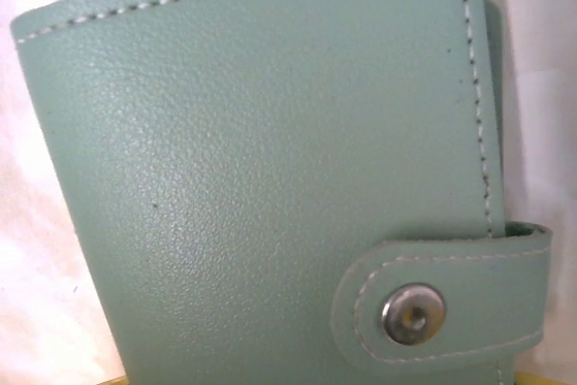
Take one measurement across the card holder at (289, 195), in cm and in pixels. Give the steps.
Actual span ≈ 7.5 cm
Opposite edges: (78, 236), (551, 236)
Span in the image = 551 - 78 = 473 px
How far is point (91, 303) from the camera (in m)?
0.090
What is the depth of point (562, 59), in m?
0.075
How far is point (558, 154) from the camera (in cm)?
8.0
